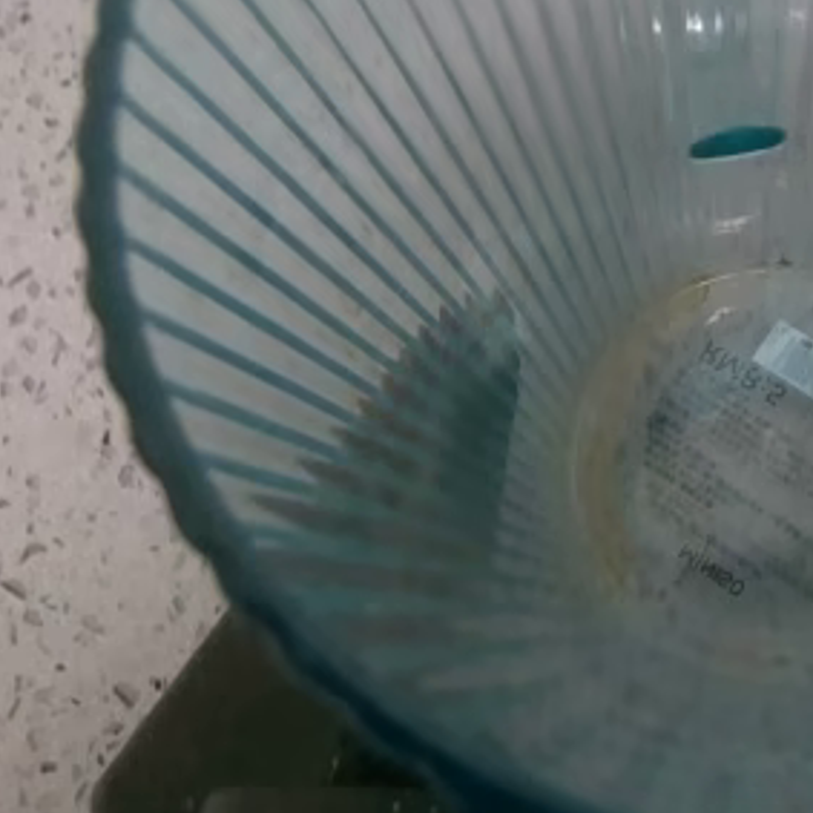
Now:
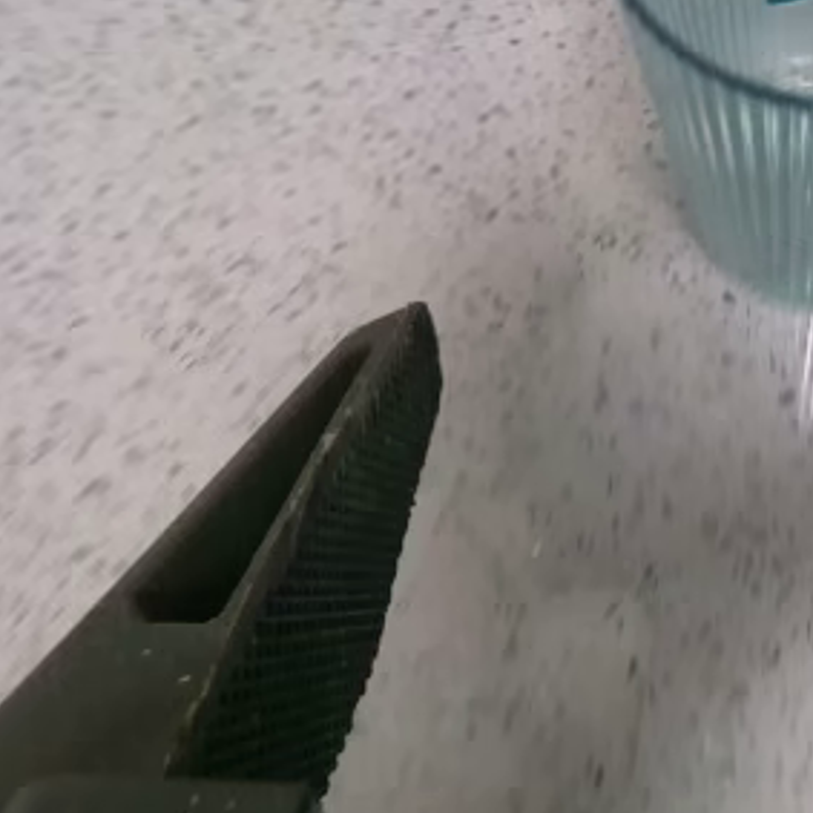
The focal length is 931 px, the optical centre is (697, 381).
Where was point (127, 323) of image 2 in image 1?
out of view
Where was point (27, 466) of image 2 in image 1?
out of view
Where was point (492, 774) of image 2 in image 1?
out of view
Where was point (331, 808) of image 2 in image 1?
out of view
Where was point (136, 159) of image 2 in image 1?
out of view
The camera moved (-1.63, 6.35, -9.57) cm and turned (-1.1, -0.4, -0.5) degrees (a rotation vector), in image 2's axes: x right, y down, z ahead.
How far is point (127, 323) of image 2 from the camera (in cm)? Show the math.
In image 1: out of view, so can't triangulate
Depth by eye ≈ 25.8 cm
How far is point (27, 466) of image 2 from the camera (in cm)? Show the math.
In image 1: out of view, so can't triangulate
Depth by eye ≈ 24.8 cm
